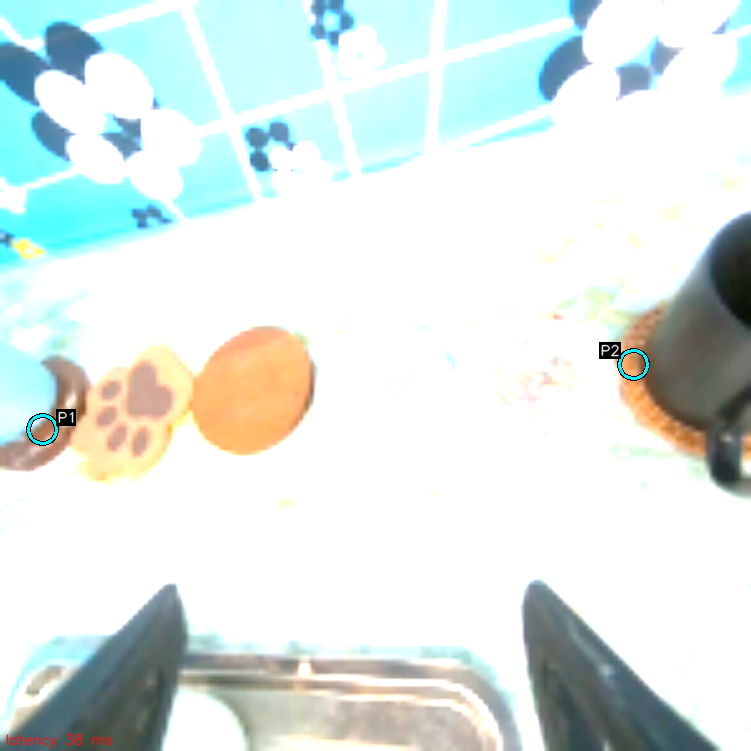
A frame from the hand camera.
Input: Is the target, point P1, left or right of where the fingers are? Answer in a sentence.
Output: Horizontally, point P1 is offset from the gripper to the left.
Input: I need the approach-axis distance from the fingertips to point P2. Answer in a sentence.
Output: The along-axis distance from the fingertips to point P2 works out to 19.7 centimetres.
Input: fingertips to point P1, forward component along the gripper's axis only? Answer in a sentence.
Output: The gripper's remaining advance to be level with point P1 is 27.0 centimetres.
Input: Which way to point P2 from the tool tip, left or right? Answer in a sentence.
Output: To reach point P2, the hand has to go right.
